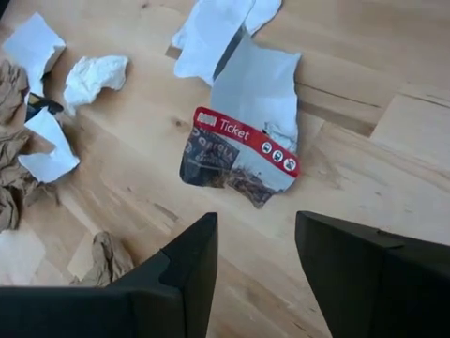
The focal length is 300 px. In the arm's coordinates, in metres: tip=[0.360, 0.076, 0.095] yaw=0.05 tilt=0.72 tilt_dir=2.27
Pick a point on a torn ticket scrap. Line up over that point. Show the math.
Torn ticket scrap: at (241, 141)
Going straight down, the gripper lands at: (318, 226)
Error right in the image ≈ -0.046 m
Error up in the image ≈ 0.059 m
Image right, in the arm's axes = (cos(yaw), sin(yaw)) = (cos(0.05), sin(0.05)) = (0.999, 0.050)
Image up, in the arm's axes = (-sin(yaw), cos(yaw)) = (-0.050, 0.999)
Move = error right × image right + error up × image up = -0.046 × (0.999, 0.050) + 0.059 × (-0.050, 0.999) = (-0.049, 0.057) m
New position = tip + move = (0.360, 0.076) + (-0.049, 0.057) = (0.311, 0.133) m
Distance to move = √((-0.049)² + 0.057²) = 0.075 m
Lined up before the move (within 0.02 m)? 0.075 ≥ 0.02, so no
